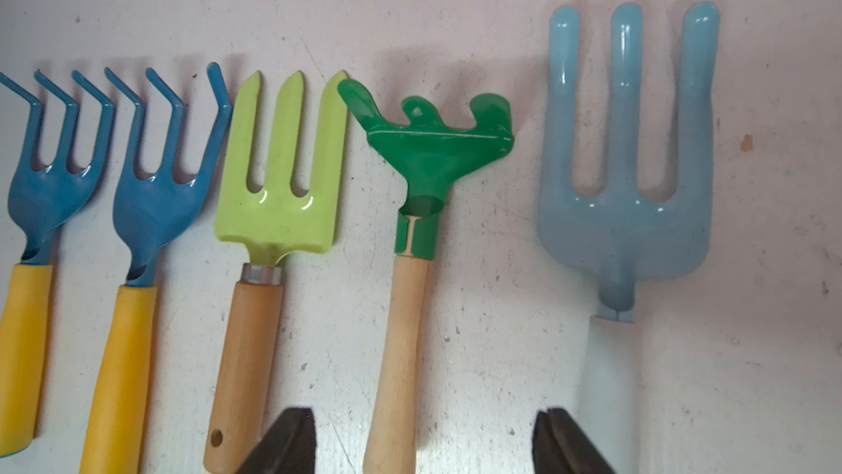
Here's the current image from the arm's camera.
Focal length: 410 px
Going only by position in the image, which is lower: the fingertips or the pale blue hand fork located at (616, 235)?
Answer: the fingertips
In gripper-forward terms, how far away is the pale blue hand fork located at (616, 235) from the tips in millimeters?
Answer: 81
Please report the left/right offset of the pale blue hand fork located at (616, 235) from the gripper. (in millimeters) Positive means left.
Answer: -72
